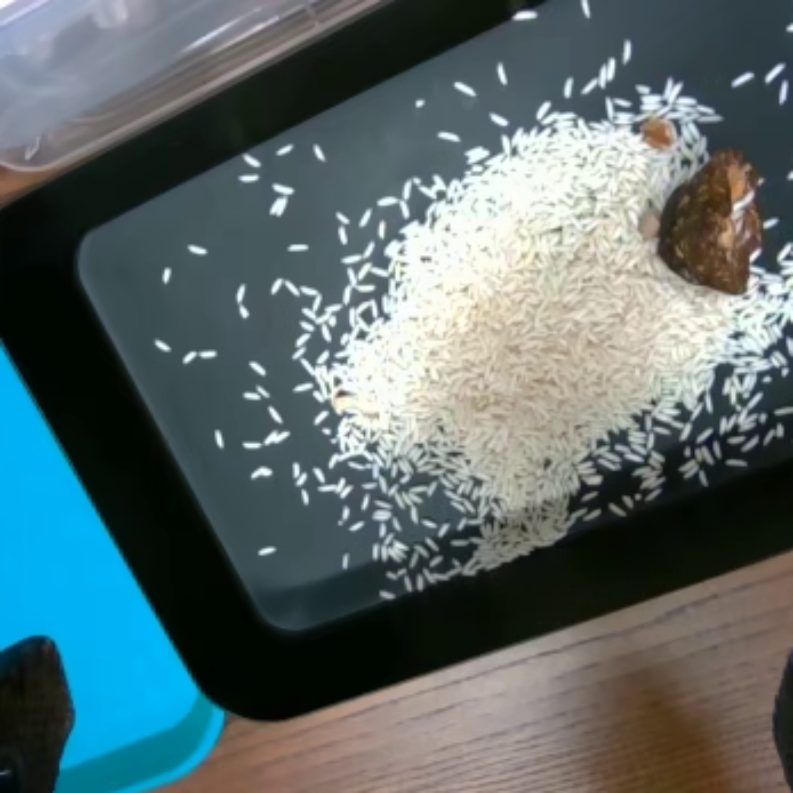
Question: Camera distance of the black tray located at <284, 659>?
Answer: The camera is 27.7 cm from the black tray located at <284, 659>.

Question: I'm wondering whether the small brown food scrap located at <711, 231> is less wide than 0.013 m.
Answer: Nope

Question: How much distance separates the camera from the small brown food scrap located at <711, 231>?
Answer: About 20.8 cm.

